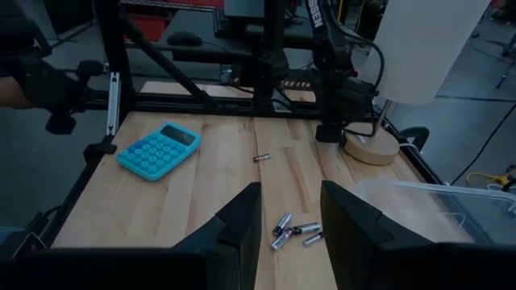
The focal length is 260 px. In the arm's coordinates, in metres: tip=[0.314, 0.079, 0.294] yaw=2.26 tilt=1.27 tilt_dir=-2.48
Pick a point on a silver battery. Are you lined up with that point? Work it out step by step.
Silver battery: at (284, 238)
Spot straight below the gripper: below the image
Error right in the image ≈ 0.053 m
Error up in the image ≈ 0.176 m
Image right, in the arm's axes = (cos(yaw), sin(yaw)) = (cos(2.26), sin(2.26)) = (-0.636, 0.772)
Image up, in the arm's axes = (-sin(yaw), cos(yaw)) = (-0.772, -0.636)
Move = error right × image right + error up × image up = 0.053 × (-0.636, 0.772) + 0.176 × (-0.772, -0.636) = (-0.170, -0.071) m
Goal = tip + move = (0.314, 0.079) + (-0.170, -0.071) = (0.144, 0.008) m
Distance to move = √((-0.170)² + (-0.071)²) = 0.184 m
Lined up (within 0.02 m)? 0.184 ≥ 0.02, so no
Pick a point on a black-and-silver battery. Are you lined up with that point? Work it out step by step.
Black-and-silver battery: at (287, 217)
Spot straight below the gripper: below the image
Error right in the image ≈ 0.061 m
Error up in the image ≈ 0.217 m
Image right, in the arm's axes = (cos(yaw), sin(yaw)) = (cos(2.26), sin(2.26)) = (-0.636, 0.772)
Image up, in the arm's axes = (-sin(yaw), cos(yaw)) = (-0.772, -0.636)
Move = error right × image right + error up × image up = 0.061 × (-0.636, 0.772) + 0.217 × (-0.772, -0.636) = (-0.206, -0.091) m
Goal = tip + move = (0.314, 0.079) + (-0.206, -0.091) = (0.108, -0.012) m
Distance to move = √((-0.206)² + (-0.091)²) = 0.225 m
Lined up (within 0.02 m)? 0.225 ≥ 0.02, so no
